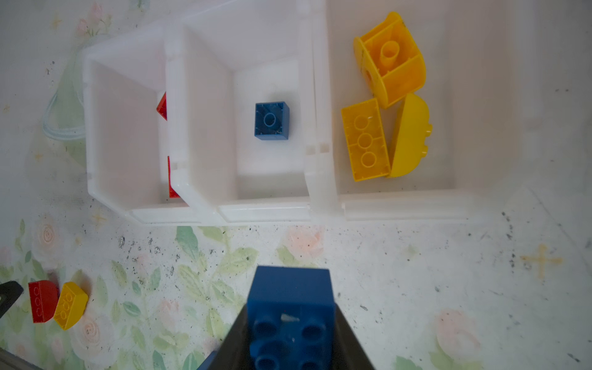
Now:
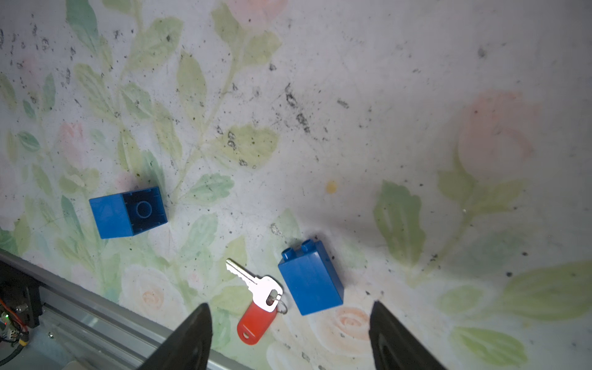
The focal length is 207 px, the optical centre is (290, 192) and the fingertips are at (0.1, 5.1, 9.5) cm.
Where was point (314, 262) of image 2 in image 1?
out of view
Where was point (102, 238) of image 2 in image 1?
out of view
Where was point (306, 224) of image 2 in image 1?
out of view
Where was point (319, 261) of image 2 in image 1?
out of view
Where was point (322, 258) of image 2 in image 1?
out of view
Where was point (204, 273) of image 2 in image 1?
out of view
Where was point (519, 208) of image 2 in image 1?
out of view
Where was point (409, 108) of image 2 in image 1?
[404, 314]
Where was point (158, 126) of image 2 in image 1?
[238, 308]
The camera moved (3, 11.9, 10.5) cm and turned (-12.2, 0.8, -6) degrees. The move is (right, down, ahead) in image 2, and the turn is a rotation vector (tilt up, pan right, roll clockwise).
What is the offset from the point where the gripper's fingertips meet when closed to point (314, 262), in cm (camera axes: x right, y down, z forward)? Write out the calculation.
Match in image 1: out of view, so can't triangulate
Estimated depth ≈ 13.4 cm
Right of the camera ≈ 1.6 cm
Down from the camera ≈ 4.2 cm
From the fingertips = (right, down, depth) - fingertips = (1.6, 4.2, 13.4) - (0.1, 5.1, 9.5) = (1.5, -0.9, 3.9) cm
Between the fingers? no
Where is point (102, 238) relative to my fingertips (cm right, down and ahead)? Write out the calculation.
Match in image 1: out of view, so can't triangulate
Estimated depth ≈ 16.7 cm
Right of the camera ≈ -15.2 cm
Down from the camera ≈ 3.4 cm
From the fingertips = (right, down, depth) - fingertips = (-15.2, 3.4, 16.7) - (0.1, 5.1, 9.5) = (-15.3, -1.7, 7.2) cm
Between the fingers? no
